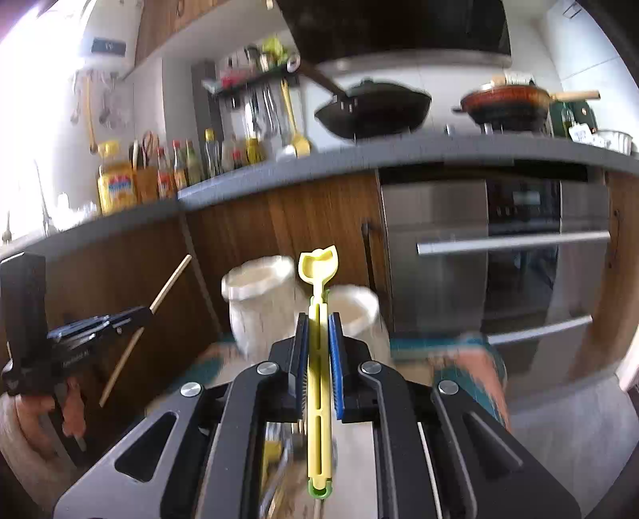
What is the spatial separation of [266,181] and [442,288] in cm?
39.0

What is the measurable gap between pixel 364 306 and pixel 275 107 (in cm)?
97.1

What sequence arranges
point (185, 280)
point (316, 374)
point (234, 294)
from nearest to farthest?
point (316, 374) < point (234, 294) < point (185, 280)

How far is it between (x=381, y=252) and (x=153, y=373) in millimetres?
545

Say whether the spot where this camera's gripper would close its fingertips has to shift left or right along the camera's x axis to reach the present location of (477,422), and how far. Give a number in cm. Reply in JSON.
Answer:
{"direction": "right", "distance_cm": 4.7}

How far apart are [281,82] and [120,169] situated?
72.3 cm

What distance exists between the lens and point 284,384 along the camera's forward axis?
7.4cm

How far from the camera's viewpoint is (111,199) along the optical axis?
0.619 meters

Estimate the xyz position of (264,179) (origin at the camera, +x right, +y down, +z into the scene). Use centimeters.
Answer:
(-9.5, -15.3, 42.9)

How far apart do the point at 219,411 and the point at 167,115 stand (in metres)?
1.145

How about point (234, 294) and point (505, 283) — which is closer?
point (234, 294)

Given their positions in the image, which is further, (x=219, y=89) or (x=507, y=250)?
(x=219, y=89)

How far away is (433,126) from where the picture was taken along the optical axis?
774 mm

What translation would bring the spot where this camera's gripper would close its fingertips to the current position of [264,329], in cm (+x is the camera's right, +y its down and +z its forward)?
(-5.0, 2.7, 9.4)

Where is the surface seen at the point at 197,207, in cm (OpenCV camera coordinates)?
(-26.7, -12.3, 49.7)

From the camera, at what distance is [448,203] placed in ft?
1.233

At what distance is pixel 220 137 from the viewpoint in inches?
39.08

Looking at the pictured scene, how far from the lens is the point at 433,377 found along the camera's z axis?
242 millimetres

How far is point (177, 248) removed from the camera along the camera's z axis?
0.533 metres

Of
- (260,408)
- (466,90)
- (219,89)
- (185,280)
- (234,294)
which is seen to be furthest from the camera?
(219,89)

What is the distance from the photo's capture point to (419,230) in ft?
1.341

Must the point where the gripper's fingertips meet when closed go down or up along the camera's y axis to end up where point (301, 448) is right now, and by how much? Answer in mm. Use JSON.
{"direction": "down", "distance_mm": 149}

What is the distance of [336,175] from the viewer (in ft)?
1.369

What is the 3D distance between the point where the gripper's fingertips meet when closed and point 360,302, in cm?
11.6

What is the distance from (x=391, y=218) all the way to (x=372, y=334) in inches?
10.70

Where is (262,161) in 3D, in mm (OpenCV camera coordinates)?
(-231, -430, 978)
